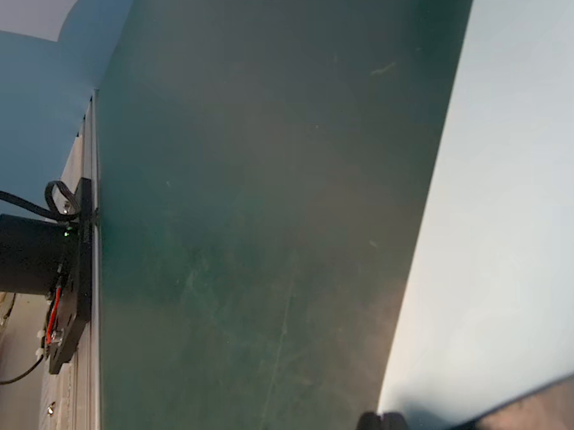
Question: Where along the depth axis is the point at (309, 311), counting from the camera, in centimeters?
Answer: Close to 14.2cm.

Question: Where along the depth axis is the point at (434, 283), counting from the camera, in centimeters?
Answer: Close to 10.0cm.

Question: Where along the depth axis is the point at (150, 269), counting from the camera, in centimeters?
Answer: Close to 28.7cm.

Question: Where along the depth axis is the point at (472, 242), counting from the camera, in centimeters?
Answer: Close to 9.3cm.

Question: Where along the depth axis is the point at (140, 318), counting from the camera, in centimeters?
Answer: Close to 28.3cm.

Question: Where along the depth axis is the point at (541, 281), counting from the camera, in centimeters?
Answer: Close to 7.7cm.

